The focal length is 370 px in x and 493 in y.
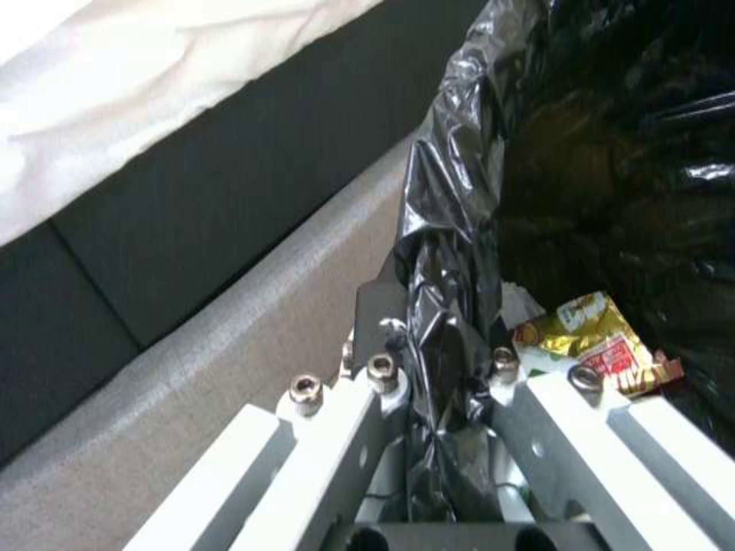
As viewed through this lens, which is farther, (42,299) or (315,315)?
(315,315)

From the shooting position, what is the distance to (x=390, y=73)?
429mm

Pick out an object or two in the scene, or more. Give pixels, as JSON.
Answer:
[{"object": "yellow wrapper", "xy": [594, 340]}, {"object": "liner", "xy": [452, 230]}]

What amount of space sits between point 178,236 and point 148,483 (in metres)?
0.21

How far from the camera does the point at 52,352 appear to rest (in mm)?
314

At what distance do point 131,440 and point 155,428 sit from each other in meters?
0.02

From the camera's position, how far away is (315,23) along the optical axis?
330mm

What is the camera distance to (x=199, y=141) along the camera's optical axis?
32.3 cm

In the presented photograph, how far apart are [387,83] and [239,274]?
23.2cm

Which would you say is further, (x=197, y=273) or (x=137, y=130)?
(x=197, y=273)

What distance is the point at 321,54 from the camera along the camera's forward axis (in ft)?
1.20

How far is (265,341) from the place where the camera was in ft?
1.36

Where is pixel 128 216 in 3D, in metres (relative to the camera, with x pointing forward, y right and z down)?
(0.309, -0.197, -0.039)

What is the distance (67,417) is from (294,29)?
33.4 centimetres

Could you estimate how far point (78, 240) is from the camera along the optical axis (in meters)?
0.29

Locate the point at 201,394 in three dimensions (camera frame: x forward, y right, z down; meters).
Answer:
(0.386, -0.169, 0.089)

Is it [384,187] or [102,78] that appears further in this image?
[384,187]

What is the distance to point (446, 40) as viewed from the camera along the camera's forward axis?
46.2cm
